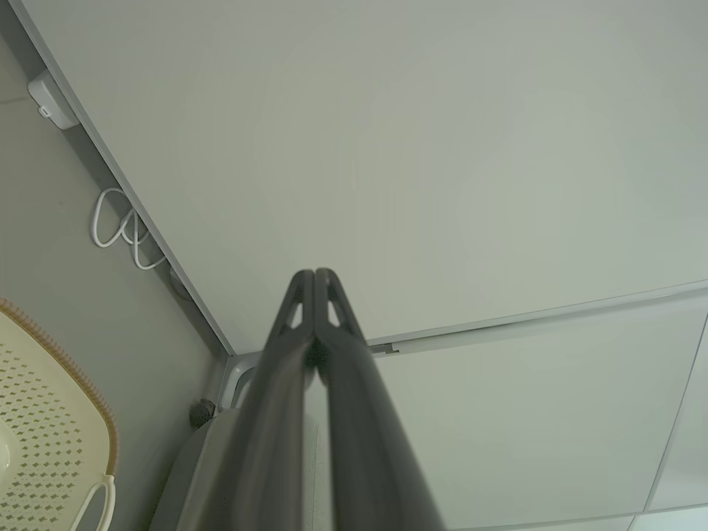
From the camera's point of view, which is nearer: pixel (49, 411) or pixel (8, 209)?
Pixel (49, 411).
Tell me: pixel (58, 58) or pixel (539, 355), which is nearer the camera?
Pixel (58, 58).
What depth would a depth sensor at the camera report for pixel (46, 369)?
38.3 cm.
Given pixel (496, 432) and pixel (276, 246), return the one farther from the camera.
Pixel (496, 432).
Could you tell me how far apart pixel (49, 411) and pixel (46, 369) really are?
7.6 cm.
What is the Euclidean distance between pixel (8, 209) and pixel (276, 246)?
45.3 cm.
